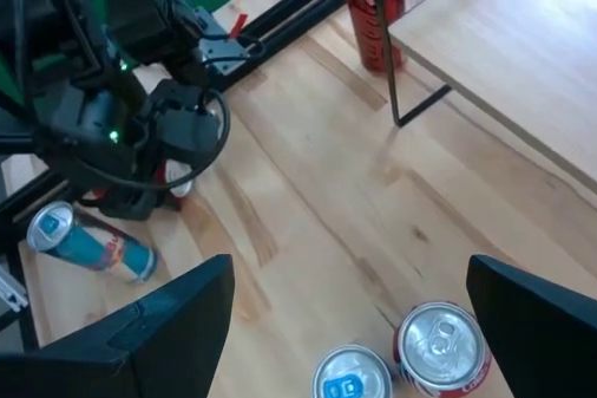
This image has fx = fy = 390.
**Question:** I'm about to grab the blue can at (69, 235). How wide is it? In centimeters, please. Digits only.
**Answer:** 5.0

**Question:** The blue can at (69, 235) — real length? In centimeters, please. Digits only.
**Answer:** 13.8

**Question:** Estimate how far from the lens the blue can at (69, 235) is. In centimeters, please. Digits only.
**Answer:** 37.0

